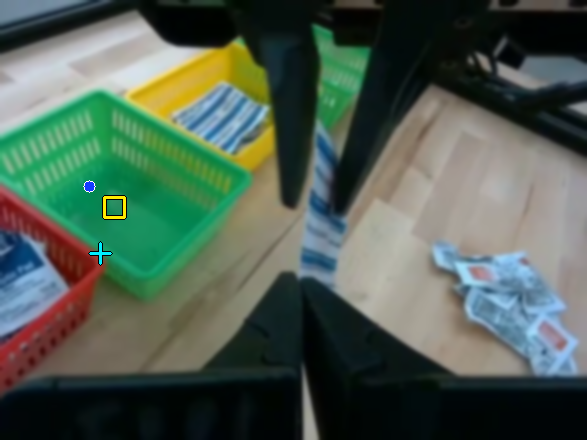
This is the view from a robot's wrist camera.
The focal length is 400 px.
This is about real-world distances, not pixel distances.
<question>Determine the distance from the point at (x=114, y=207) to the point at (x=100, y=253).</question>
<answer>About 10.0 centimeters.</answer>
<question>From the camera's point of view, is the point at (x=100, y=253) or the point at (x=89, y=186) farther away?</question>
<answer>The point at (x=89, y=186).</answer>
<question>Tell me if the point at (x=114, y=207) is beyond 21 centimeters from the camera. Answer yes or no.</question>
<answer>Yes.</answer>
